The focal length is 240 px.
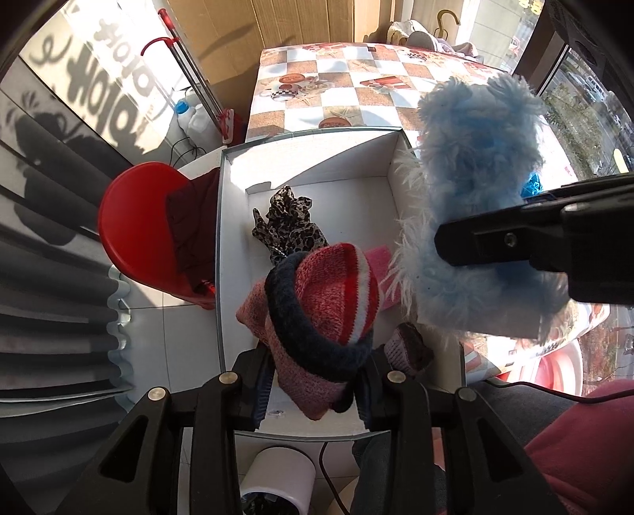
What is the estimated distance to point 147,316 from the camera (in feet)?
2.878

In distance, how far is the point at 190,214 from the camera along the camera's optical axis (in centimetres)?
56.3

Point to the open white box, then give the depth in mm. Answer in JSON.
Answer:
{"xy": [317, 170], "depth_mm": 292}

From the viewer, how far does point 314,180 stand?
31.3cm

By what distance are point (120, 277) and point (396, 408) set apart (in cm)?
125.0

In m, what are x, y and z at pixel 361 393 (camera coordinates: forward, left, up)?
(0.075, -0.018, -0.043)

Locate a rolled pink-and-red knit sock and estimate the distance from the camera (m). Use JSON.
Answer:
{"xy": [317, 312], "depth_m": 0.081}

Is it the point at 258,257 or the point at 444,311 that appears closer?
the point at 444,311

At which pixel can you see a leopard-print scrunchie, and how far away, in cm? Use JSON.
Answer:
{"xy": [287, 221], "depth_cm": 28.3}

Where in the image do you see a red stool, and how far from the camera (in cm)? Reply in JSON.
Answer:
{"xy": [134, 234], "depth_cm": 43.9}

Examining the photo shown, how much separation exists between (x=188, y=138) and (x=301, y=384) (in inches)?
47.16

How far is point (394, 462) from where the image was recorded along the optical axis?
0.042 meters

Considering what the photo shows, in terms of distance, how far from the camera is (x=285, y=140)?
235 millimetres

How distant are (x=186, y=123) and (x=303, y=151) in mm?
980

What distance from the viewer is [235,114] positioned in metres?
0.859

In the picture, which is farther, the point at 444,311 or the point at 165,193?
the point at 165,193

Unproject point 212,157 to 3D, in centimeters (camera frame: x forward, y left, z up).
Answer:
(77.3, 36.1, 41.5)

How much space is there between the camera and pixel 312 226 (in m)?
0.256

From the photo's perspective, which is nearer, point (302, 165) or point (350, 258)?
point (350, 258)

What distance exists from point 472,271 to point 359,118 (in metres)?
0.367

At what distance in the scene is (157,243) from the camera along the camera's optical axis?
50.9 centimetres
